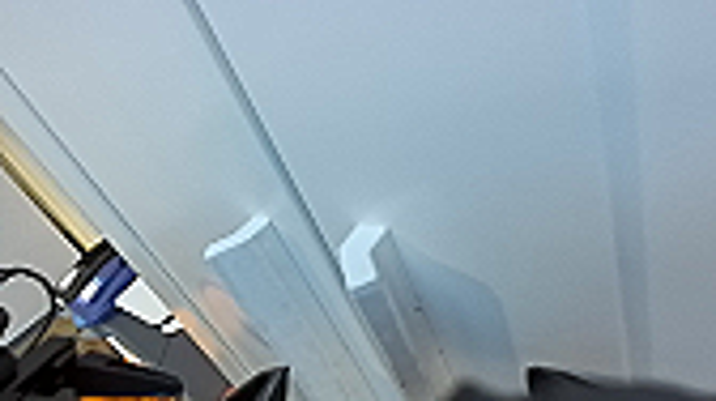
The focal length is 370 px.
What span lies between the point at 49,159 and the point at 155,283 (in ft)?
0.540

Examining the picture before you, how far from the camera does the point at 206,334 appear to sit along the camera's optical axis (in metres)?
0.440

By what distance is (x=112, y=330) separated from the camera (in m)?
1.209

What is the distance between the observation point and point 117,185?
11.96 inches

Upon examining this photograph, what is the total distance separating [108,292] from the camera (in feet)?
4.051

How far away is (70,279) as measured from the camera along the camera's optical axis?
1.445m

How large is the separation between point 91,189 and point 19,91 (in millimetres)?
95

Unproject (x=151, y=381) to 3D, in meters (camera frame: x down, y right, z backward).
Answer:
(0.121, -0.133, -0.251)

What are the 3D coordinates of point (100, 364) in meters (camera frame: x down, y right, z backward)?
(0.112, -0.172, -0.256)

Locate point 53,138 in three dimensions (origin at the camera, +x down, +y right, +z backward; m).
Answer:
(-0.057, -0.257, -0.323)

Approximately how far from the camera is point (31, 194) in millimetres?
1645

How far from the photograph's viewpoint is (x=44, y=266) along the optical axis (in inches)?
66.47

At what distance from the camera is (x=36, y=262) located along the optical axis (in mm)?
1671

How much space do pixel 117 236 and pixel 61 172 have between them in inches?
3.18

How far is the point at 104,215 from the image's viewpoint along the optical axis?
0.368 m
